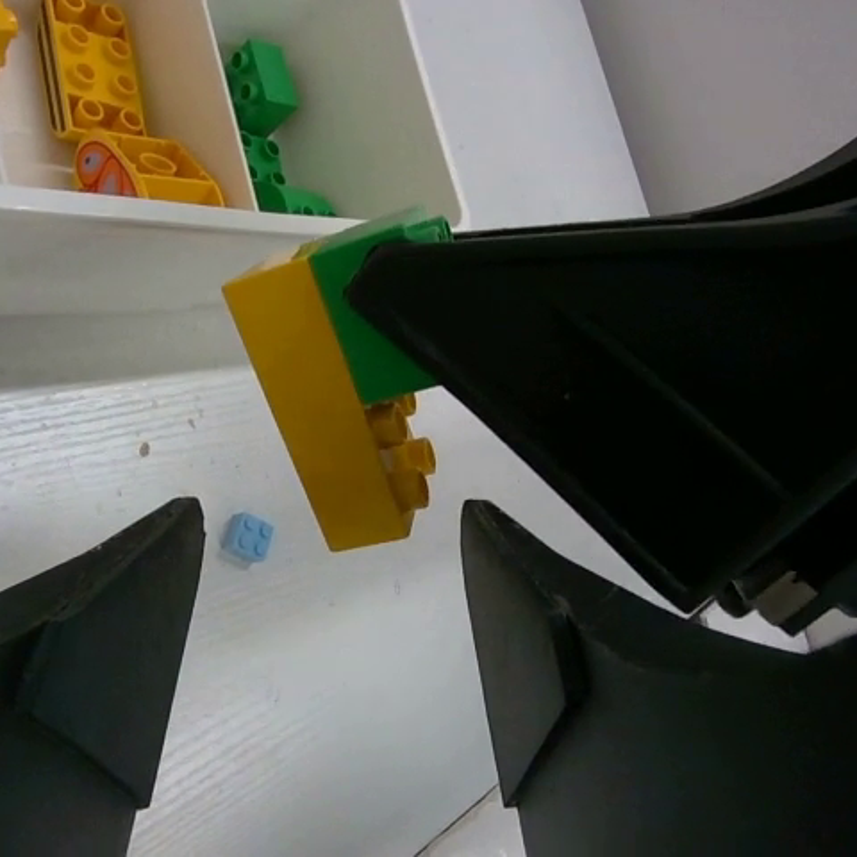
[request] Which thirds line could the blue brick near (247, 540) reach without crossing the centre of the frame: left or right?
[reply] left
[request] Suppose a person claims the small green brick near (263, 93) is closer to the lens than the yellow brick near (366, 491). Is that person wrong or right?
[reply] wrong
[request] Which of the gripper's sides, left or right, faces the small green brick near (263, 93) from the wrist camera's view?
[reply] left
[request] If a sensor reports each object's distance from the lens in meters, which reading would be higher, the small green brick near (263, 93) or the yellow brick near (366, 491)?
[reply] the small green brick
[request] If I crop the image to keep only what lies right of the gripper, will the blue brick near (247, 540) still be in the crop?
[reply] no
